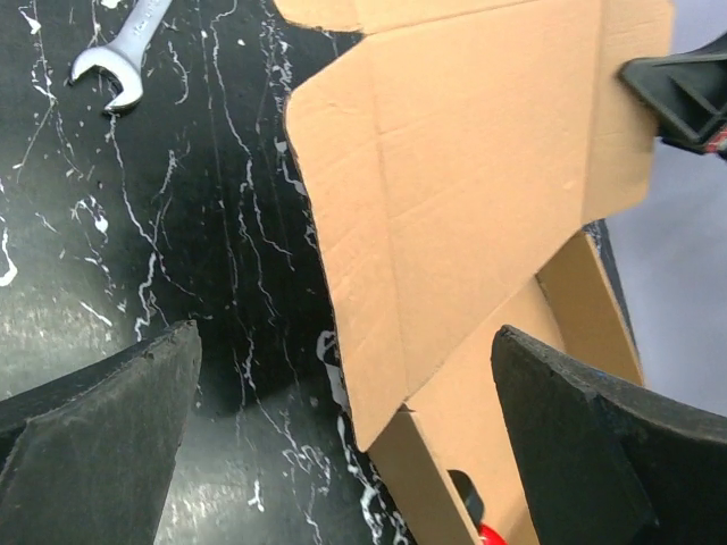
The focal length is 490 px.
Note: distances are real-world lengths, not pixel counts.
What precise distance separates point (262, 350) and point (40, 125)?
0.160m

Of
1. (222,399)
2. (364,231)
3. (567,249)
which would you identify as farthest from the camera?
(567,249)

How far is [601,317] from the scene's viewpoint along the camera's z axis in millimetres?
455

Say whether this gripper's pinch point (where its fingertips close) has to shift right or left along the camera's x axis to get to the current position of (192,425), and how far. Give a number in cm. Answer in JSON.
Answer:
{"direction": "left", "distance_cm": 8.2}

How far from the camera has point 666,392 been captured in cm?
67.8

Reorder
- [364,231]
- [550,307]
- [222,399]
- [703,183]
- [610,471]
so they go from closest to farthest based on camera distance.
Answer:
[610,471] → [364,231] → [222,399] → [550,307] → [703,183]

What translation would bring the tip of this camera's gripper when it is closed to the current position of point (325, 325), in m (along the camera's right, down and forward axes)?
(-0.019, 0.015, 0.170)

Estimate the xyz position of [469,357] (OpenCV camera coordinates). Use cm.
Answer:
(8.6, 6.9, 40.0)

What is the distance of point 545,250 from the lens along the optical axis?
37.6cm

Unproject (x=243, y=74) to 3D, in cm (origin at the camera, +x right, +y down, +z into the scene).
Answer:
(-7.9, -13.0, 32.1)

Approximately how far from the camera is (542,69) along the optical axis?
0.302 m

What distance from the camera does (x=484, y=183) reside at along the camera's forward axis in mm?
280

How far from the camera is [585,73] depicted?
35.0cm

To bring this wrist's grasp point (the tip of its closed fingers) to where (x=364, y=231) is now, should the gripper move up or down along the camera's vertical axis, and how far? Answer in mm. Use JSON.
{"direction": "up", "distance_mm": 36}

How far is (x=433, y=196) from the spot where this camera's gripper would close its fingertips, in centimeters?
11.8

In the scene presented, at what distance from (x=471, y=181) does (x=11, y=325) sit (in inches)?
9.09

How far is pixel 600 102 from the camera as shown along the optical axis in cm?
37.5

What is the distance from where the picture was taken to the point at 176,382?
130 millimetres

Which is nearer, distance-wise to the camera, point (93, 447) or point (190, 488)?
point (93, 447)

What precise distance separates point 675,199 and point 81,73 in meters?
0.700

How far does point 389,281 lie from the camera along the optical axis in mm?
229

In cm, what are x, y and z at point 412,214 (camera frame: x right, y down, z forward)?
(2.4, -2.8, 23.6)

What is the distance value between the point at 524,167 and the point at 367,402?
0.185 metres

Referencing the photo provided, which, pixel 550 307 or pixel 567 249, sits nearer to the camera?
pixel 567 249

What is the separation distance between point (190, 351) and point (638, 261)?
70.0cm

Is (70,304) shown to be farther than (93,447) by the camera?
Yes

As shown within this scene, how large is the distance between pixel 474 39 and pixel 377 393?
17.7 cm
